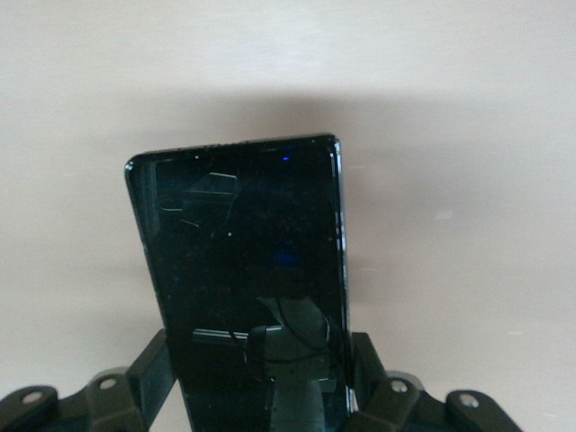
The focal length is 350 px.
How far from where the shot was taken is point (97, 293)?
22.0 cm

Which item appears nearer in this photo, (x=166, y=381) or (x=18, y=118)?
(x=166, y=381)

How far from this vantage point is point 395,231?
0.656ft

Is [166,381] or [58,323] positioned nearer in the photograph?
[166,381]

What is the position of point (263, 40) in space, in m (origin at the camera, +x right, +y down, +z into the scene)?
(-0.013, -0.085, 0.167)

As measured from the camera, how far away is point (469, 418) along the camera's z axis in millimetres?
93

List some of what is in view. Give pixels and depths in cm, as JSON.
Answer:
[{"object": "phone", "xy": [243, 270], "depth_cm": 12.2}]

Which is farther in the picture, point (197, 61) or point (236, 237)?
point (197, 61)

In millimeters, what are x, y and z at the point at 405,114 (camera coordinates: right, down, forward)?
(59, -52, 177)

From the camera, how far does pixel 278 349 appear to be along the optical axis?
132 mm

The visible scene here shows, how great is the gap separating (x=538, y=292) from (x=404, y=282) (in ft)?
0.267

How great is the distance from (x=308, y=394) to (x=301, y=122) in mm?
127

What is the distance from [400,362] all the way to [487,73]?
180 mm

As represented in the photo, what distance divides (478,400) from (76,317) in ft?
0.765

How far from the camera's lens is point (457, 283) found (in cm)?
20.9

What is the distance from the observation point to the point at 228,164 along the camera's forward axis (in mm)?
112

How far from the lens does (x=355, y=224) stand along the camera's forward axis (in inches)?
7.83

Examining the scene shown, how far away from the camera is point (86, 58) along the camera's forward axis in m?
0.172
